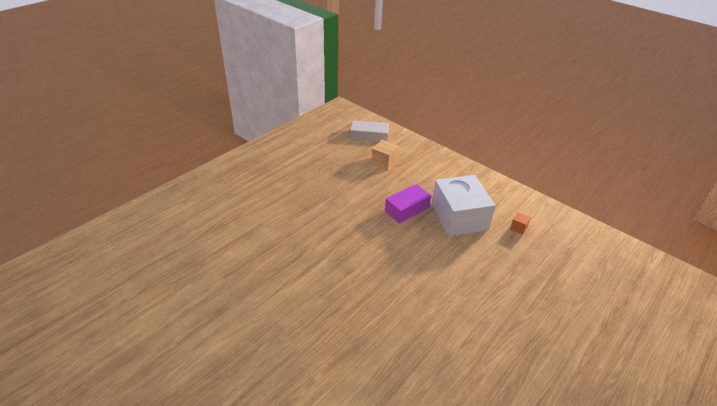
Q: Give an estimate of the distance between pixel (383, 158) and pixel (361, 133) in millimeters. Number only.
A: 112
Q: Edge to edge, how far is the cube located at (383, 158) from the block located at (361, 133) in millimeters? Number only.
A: 50
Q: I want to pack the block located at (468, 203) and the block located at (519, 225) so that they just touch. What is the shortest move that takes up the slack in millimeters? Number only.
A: 38
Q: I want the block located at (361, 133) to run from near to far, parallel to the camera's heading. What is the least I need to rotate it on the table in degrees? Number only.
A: 86
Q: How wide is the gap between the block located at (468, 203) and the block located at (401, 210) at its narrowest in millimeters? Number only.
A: 8
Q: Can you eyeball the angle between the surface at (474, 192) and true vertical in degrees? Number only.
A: 89
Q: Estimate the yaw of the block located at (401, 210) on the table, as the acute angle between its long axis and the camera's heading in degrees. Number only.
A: 52
